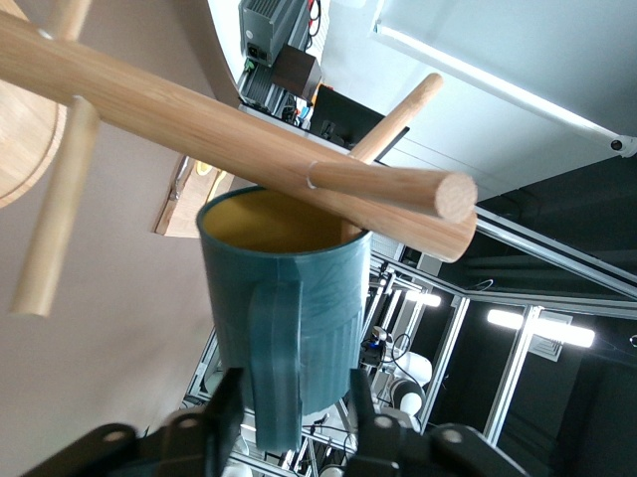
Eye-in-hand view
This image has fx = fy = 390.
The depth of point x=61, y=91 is 139 mm.
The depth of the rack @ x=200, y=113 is 139 mm.
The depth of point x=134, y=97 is 137 mm.
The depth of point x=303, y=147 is 145 mm.
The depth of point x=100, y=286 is 528 mm.
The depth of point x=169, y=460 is 92 mm.
